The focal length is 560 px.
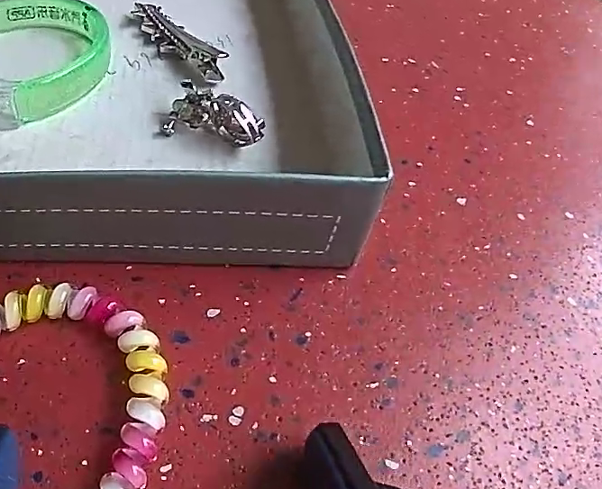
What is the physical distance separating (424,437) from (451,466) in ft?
0.036

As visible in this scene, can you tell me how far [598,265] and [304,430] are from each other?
13.5 cm

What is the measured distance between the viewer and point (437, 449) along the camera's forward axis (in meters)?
0.134

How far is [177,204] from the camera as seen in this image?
0.427 feet

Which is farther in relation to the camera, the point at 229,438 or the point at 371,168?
the point at 371,168

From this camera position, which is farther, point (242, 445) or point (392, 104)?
point (392, 104)

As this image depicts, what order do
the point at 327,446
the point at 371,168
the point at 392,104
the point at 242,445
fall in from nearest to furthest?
the point at 327,446 < the point at 242,445 < the point at 371,168 < the point at 392,104

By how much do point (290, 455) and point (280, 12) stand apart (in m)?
0.196

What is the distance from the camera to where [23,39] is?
7.93 inches

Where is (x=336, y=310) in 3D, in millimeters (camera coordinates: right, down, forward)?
(10, 18, 153)

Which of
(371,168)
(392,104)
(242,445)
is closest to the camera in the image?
(242,445)

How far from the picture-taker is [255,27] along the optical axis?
0.232m

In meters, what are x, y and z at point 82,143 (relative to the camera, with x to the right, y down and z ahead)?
(-0.070, -0.034, 0.169)

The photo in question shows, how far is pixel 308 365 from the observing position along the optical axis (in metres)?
0.141

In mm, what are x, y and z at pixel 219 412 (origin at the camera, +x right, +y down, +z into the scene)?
(-19, 40, 128)

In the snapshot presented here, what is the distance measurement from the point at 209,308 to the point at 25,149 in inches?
3.26

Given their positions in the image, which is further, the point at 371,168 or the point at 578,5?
the point at 578,5

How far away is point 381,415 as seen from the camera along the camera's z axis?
13.7cm

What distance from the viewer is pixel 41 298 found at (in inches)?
5.04

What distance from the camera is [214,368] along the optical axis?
0.135 metres

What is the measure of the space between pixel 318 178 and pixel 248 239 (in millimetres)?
27

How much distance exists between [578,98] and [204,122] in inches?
8.22

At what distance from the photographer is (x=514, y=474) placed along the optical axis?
0.439 feet
